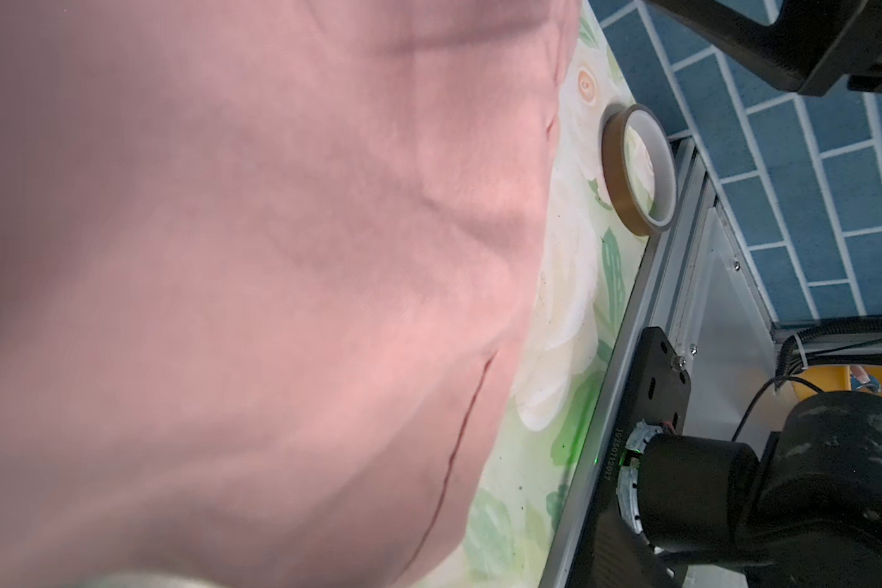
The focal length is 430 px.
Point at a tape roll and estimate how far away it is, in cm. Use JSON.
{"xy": [634, 119], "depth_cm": 33.5}
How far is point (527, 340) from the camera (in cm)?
22.8
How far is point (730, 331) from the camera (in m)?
0.449
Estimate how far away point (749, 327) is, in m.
0.494
